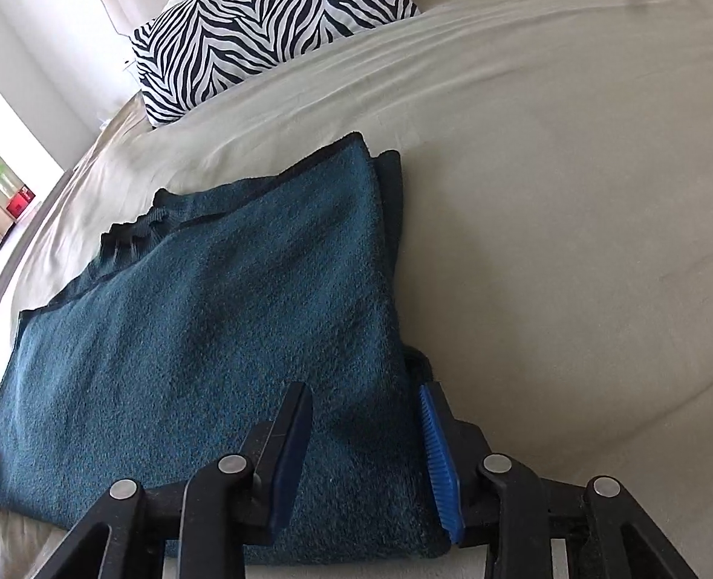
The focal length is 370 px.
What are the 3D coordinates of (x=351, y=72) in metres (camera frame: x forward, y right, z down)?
(0.374, -0.007, -0.247)

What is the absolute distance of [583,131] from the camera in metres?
0.188

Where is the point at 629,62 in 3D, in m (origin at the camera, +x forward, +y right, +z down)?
(0.212, 0.234, -0.198)

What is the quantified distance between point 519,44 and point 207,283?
1.145ft

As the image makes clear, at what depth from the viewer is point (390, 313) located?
15.1 centimetres

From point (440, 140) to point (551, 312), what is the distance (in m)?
0.148

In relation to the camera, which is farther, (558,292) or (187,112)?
(187,112)

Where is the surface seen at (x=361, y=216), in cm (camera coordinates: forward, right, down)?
(19.4, 0.3, -3.9)

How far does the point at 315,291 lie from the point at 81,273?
13.02 inches

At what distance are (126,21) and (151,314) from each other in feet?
6.000

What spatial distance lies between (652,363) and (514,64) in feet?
0.905

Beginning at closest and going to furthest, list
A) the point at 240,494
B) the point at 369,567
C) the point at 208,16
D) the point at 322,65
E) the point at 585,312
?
the point at 240,494
the point at 369,567
the point at 585,312
the point at 322,65
the point at 208,16

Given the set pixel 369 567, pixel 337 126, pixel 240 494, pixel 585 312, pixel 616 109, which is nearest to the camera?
pixel 240 494

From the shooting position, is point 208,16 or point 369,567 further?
point 208,16

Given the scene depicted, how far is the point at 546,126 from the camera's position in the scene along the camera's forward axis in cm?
20.2

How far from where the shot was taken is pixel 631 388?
0.343ft

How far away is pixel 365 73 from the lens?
35.6cm

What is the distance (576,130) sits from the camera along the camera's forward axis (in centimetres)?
19.1

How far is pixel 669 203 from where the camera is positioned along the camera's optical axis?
0.135 m

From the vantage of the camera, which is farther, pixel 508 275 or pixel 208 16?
pixel 208 16

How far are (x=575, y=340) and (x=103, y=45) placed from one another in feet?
7.286

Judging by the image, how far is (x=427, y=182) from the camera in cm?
21.2

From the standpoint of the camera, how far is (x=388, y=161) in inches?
8.85
